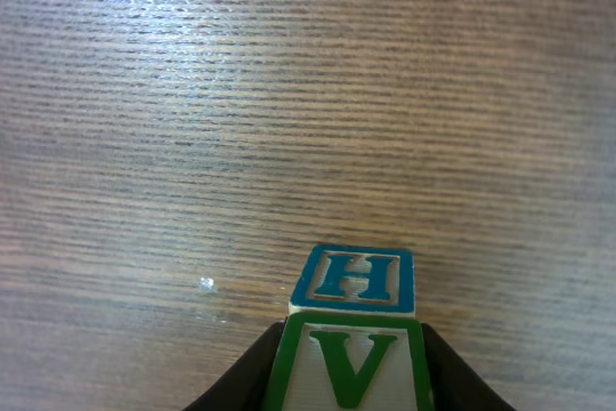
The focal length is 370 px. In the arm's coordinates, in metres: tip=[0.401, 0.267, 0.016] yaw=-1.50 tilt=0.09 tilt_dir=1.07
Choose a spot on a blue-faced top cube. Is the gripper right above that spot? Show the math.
Blue-faced top cube: at (356, 280)
Going straight down, the gripper lands at: (357, 284)
Error right in the picture ≈ 0.001 m
Error up in the picture ≈ 0.015 m
Picture right, in the arm's axes = (cos(yaw), sin(yaw)) = (cos(-1.50), sin(-1.50)) = (0.071, -0.997)
Picture up, in the arm's axes = (-sin(yaw), cos(yaw)) = (0.997, 0.071)
Move = error right × picture right + error up × picture up = 0.001 × (0.071, -0.997) + 0.015 × (0.997, 0.071) = (0.015, 0.000) m
Goal = tip + move = (0.401, 0.267) + (0.015, 0.000) = (0.416, 0.267) m
Distance to move = √(0.015² + 0.000²) = 0.015 m
Lined up (within 0.02 m)? 0.015 < 0.02, so yes
